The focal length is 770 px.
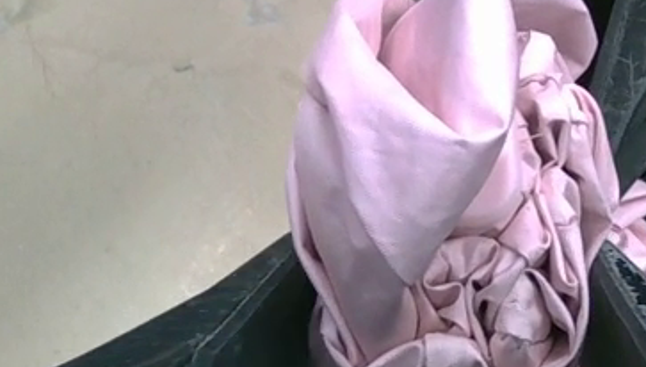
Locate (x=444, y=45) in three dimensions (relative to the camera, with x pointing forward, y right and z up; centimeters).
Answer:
(9.9, 1.6, 1.8)

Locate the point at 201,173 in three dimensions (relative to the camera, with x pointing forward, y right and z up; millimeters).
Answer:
(523, -75, 7)

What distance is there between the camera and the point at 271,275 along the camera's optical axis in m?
0.119

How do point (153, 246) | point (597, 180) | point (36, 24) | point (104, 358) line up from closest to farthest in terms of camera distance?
point (104, 358)
point (597, 180)
point (153, 246)
point (36, 24)

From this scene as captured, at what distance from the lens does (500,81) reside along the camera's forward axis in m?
0.092

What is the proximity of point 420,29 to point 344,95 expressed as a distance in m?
0.016

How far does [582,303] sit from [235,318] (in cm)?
4.8

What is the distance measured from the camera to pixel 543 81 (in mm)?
118

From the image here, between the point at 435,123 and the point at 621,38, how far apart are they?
0.079 metres

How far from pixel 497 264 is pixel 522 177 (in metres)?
0.013

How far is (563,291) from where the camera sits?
105mm

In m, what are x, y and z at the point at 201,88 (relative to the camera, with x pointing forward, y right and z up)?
(0.551, -0.080, 0.066)

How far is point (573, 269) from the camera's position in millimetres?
106

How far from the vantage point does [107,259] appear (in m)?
0.485

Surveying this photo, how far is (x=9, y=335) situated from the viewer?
1.493ft

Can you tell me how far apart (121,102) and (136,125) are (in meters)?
0.018

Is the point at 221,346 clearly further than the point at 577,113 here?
No

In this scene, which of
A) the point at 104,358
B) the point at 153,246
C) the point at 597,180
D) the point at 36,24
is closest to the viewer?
the point at 104,358

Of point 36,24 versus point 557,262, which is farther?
point 36,24

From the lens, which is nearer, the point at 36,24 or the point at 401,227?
the point at 401,227

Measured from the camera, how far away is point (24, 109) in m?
0.510

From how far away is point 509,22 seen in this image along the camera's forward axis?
97 mm

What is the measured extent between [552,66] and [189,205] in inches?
16.13
